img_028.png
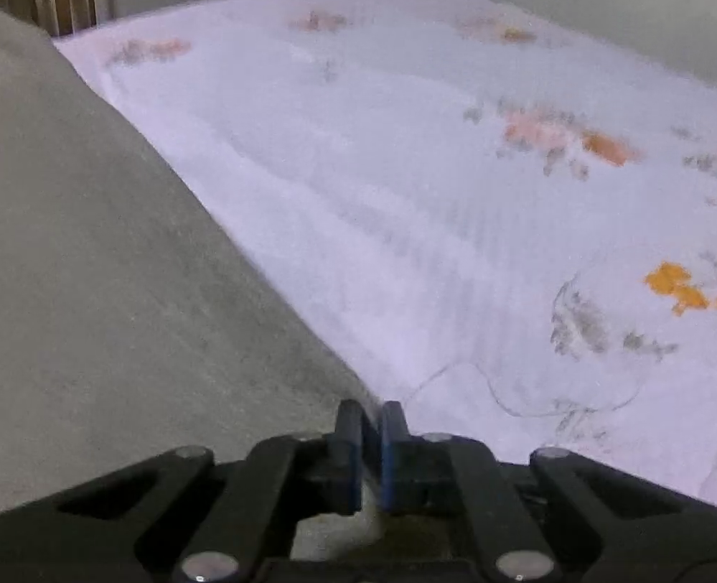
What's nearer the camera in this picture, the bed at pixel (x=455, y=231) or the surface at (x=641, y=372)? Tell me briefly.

The surface at (x=641, y=372) is nearer.

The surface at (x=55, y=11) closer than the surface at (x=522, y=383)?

no

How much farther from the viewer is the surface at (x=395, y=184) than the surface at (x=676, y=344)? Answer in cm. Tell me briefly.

The surface at (x=395, y=184) sits 9.8 cm further back.

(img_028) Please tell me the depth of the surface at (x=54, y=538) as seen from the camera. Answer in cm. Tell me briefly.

5.7 cm or so.

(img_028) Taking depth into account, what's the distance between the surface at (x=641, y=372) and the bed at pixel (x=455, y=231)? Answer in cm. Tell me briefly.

It comes to 12.3 cm.

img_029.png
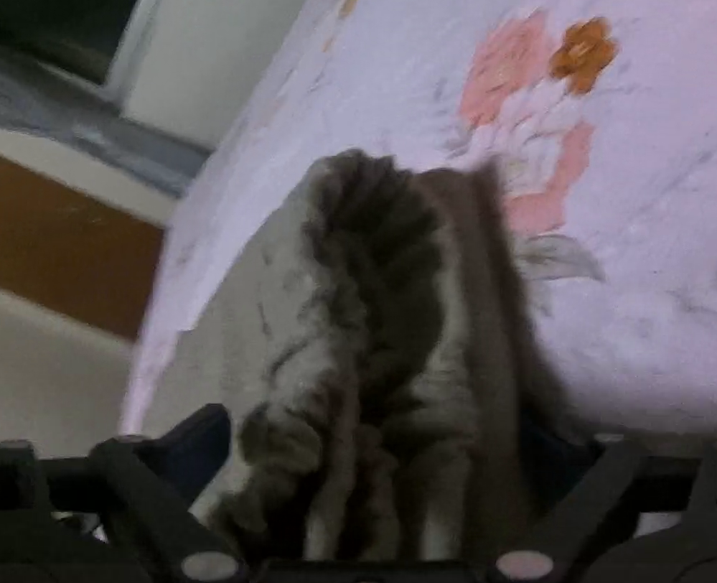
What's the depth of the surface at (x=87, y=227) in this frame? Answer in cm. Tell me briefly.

213.3 cm from the camera.

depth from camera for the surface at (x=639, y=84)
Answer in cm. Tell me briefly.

The surface at (x=639, y=84) sits about 13.5 cm away.

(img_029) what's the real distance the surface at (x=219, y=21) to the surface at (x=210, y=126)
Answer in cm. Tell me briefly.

It comes to 39.9 cm.

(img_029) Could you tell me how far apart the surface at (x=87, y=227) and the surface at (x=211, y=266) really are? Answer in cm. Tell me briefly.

About 175.3 cm.

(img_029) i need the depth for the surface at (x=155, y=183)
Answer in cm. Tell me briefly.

I'd say 183.0 cm.

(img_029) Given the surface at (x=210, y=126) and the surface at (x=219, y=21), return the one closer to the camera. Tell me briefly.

Pretty sure it's the surface at (x=219, y=21).

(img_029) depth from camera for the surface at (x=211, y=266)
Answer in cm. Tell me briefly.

71.1 cm from the camera.

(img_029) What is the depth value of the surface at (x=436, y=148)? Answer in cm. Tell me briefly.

That's 23.7 cm.

